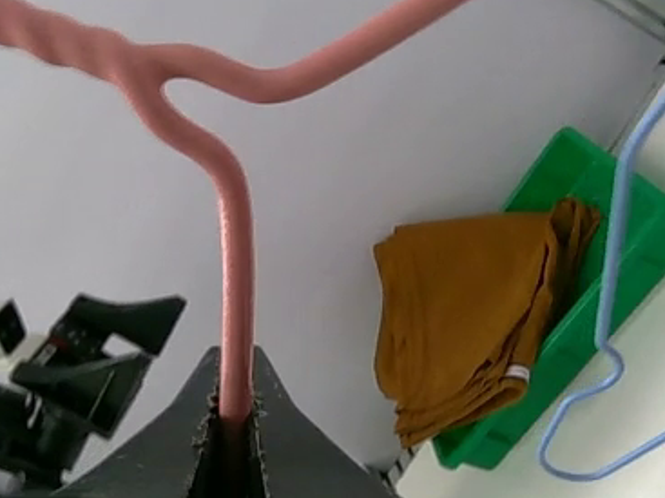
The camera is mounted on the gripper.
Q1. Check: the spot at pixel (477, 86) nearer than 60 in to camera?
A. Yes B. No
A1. A

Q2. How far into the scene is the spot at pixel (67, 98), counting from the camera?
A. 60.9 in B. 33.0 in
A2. B

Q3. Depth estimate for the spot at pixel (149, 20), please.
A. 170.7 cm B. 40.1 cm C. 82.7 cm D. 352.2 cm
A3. C

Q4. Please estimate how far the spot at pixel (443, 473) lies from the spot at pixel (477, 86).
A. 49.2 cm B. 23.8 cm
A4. A

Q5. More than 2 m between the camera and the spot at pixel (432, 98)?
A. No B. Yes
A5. A

